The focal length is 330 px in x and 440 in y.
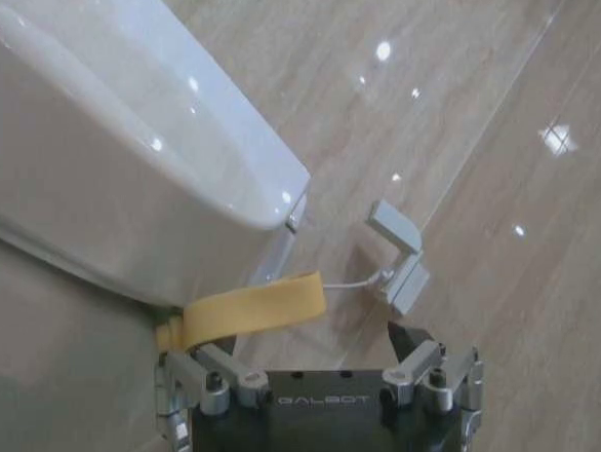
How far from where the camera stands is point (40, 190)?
0.379 ft

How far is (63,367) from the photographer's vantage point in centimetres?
14.1

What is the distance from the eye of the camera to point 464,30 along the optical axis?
3.055 feet

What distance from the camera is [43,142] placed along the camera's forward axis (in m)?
0.11

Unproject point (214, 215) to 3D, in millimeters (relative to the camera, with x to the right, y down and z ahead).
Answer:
(-47, -4, 182)

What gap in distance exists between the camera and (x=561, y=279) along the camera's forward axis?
0.43m

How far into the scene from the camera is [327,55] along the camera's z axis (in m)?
0.83

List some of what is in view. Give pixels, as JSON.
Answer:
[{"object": "yellow strap", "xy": [255, 308]}]

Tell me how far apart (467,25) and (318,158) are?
532mm

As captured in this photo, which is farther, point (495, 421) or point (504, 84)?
point (504, 84)

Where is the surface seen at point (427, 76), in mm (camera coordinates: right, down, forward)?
(336, -296, 888)

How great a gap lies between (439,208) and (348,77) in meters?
0.34

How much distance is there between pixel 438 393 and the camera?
125 millimetres

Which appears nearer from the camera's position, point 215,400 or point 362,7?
point 215,400

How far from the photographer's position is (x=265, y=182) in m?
0.31

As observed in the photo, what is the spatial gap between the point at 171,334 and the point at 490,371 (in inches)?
16.67

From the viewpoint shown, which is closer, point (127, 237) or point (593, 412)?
point (127, 237)

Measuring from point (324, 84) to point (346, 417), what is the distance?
772 millimetres
